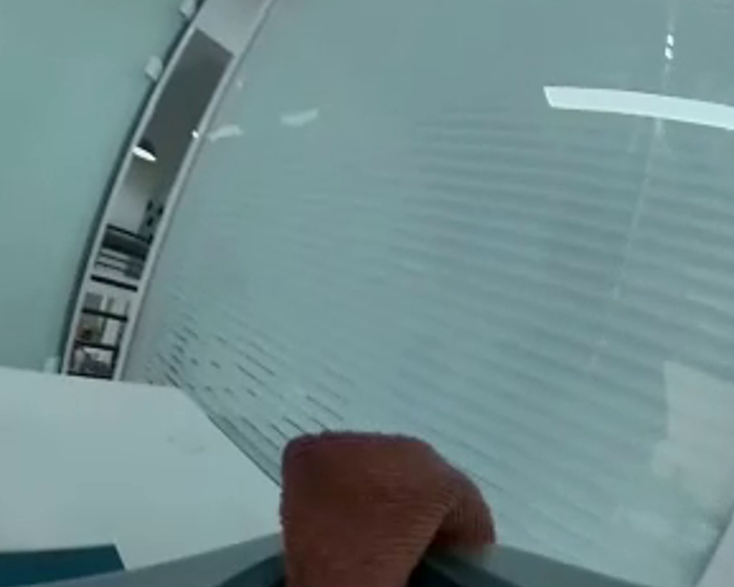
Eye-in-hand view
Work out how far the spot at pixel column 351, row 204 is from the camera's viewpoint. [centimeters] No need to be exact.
56 centimeters.
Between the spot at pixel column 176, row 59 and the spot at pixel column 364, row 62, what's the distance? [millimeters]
1662 millimeters.
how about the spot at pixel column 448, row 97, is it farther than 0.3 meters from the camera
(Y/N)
Y.
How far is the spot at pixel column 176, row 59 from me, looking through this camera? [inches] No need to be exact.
68 inches.
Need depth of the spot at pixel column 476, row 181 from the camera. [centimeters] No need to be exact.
45 centimeters.
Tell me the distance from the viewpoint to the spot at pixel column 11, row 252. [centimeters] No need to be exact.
135 centimeters.
